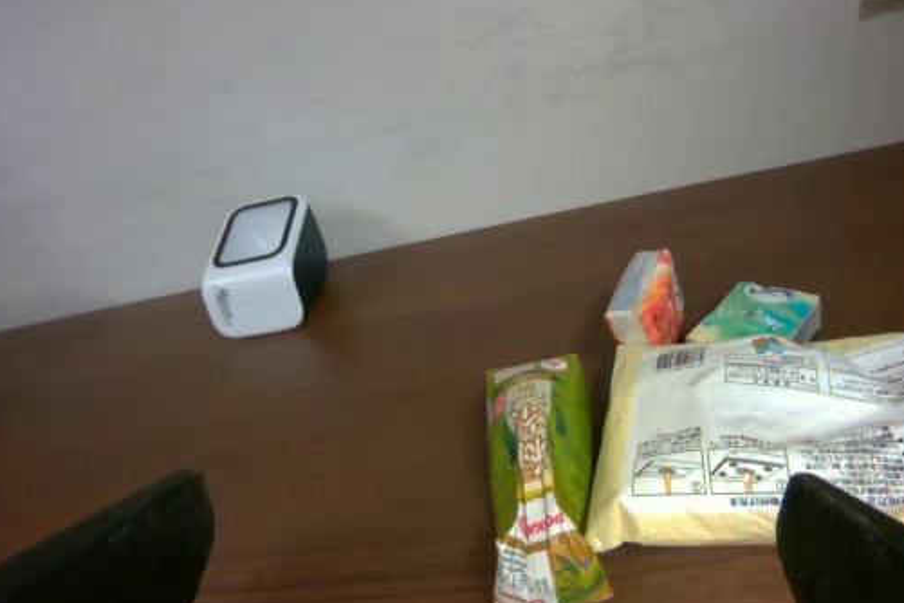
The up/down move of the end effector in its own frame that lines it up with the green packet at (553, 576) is 0.13 metres down.
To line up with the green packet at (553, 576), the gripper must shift right.
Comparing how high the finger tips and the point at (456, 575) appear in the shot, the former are higher.
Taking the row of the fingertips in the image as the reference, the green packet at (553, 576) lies below it.
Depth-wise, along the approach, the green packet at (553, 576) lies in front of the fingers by 0.09 metres.
